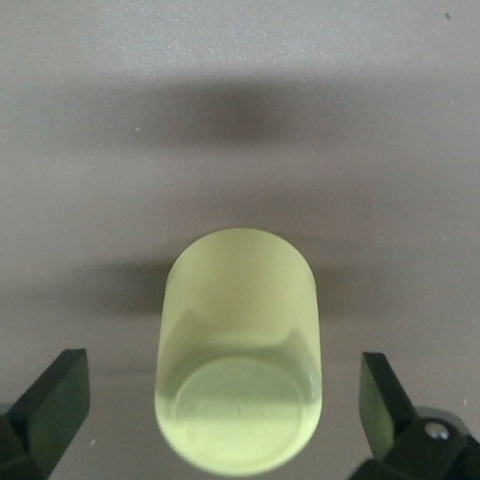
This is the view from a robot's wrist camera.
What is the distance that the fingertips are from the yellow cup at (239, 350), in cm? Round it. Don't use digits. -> two centimetres
